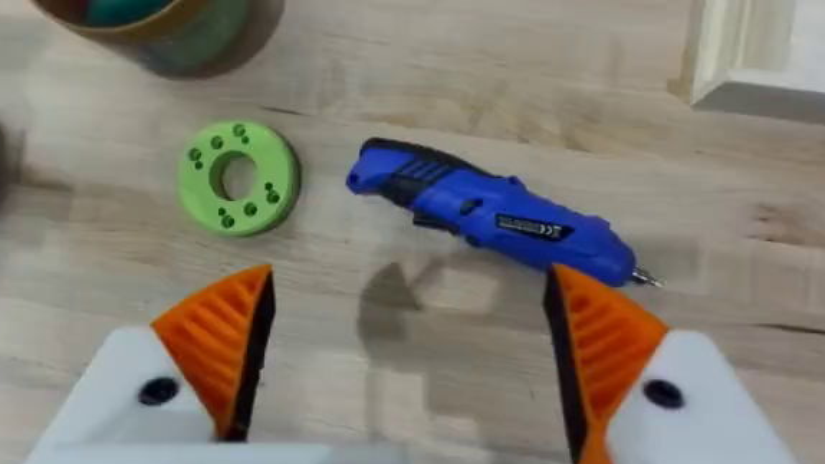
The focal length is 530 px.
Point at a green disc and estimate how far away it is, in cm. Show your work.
Location: (245, 216)
Edge pixels: (178, 178), (299, 178)
Size in the image = 299 - 178 = 121 px
Physical size ≈ 9.1 cm
Depth = focal length × physical size / size in the image = 530 × 9.1 / 121 = 39.9 cm
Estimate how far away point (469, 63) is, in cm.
39.9
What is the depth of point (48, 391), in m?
0.418
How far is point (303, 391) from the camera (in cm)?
39.7
